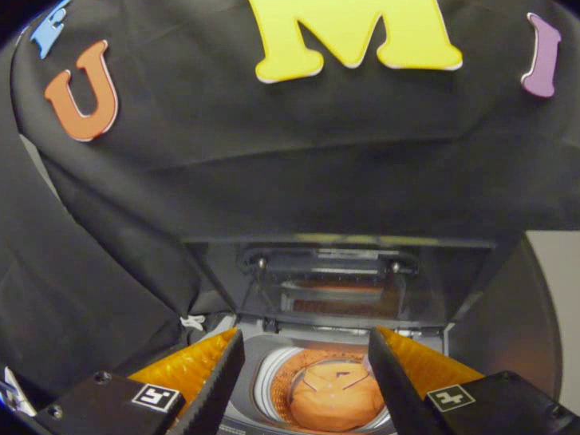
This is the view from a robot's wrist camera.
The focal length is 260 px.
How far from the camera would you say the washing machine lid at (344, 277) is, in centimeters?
Along the camera's viewing axis, the washing machine lid at (344, 277) is 26 centimeters out.

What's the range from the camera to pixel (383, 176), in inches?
Looking through the camera, pixel (383, 176) is about 22 inches away.

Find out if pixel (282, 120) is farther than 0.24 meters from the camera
yep

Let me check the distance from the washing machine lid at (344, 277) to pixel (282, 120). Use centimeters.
Measured in 3D, the distance from the washing machine lid at (344, 277) to pixel (282, 120) is 37 centimeters.

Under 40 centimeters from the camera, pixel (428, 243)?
yep

